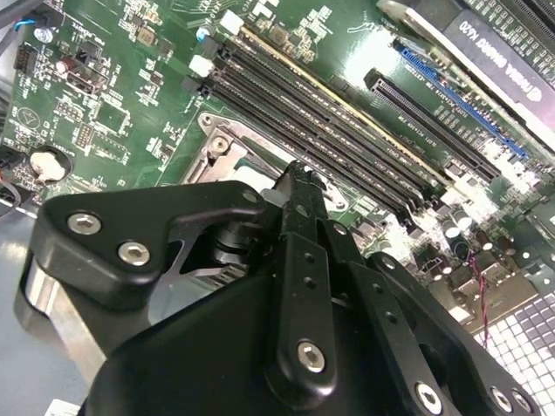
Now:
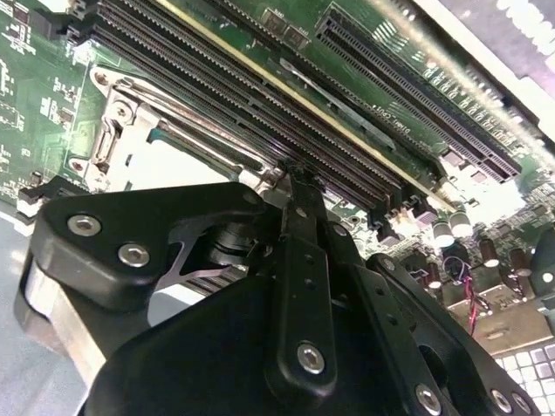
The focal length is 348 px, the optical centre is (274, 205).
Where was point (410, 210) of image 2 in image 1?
[430, 207]
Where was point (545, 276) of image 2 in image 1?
[524, 254]
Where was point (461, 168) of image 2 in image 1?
[460, 176]
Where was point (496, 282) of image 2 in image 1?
[492, 262]
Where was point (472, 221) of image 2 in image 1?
[470, 216]
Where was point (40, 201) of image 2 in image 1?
hidden
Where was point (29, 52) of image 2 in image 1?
[152, 104]
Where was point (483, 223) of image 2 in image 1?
[477, 218]
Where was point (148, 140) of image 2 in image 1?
[235, 167]
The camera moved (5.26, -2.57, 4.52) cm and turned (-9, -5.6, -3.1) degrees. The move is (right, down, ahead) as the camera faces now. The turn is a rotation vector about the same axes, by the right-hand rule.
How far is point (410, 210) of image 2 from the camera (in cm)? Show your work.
Match in image 1: (430, 207)
Lens distortion: small
Corrected for the turn = (430, 207) rotated by (9, 5.6, 3.1) degrees = (476, 161)
Parallax in x = 476 - 410 = 66 px
Pixels from centre = 476 - 274 = 202 px
Depth = (focal length × move right - pixels from centre × move ahead) / parallax = (348 × 5.26 - 202 × 4.52) / 66 = (1830.48 - 913.04) / 66 = 917.44 / 66 = 13.9 cm
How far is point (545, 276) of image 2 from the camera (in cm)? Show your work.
Match in image 1: (524, 254)
Lens distortion: small
Corrected for the turn = (524, 254) rotated by (9, 5.6, 3.1) degrees = (574, 216)
Parallax in y = 216 - 276 = -60 px
Pixels from centre = 216 - 205 = 11 px
Depth = (focal length × move down - pixels from centre × move ahead) / parallax = (348 × (-2.57) - 11 × 4.52) / (-60) = (-894.36 - 49.72) / (-60) = -944.08 / (-60) = 15.7 cm
